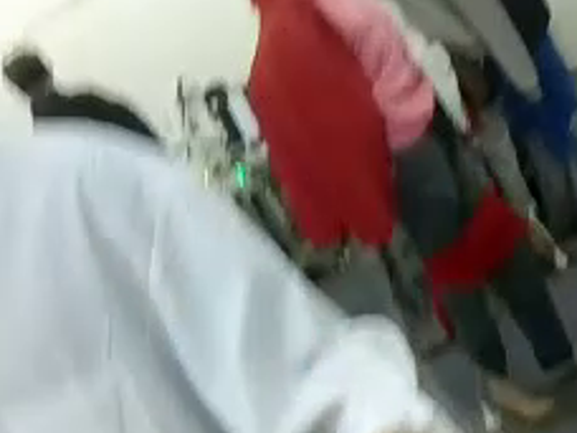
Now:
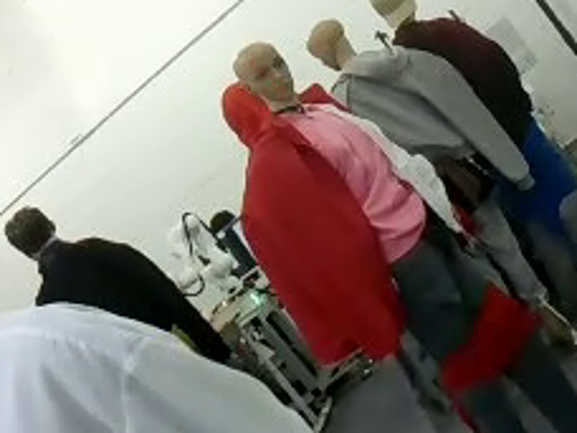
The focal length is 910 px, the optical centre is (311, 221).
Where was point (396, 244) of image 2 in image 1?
[401, 132]
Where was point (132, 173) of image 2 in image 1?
[133, 31]
